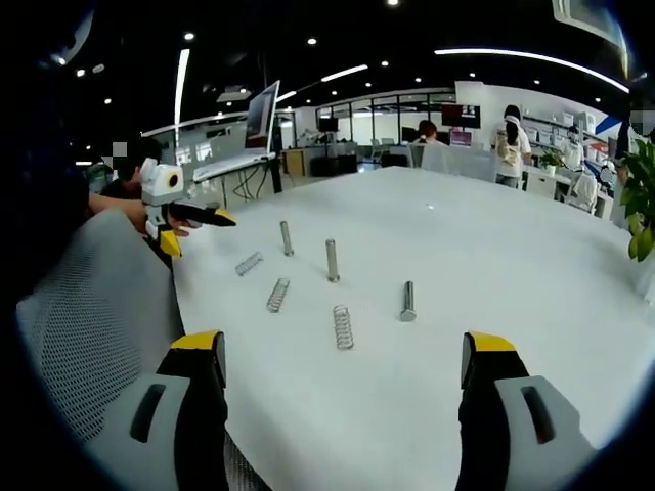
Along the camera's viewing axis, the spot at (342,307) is 24 centimetres out.
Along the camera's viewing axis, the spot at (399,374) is 16 centimetres out.
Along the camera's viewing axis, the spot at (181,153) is 443 centimetres out.
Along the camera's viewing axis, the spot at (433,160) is 108 centimetres out.
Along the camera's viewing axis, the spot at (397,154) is 482 centimetres out.
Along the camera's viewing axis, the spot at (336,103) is 542 centimetres out.
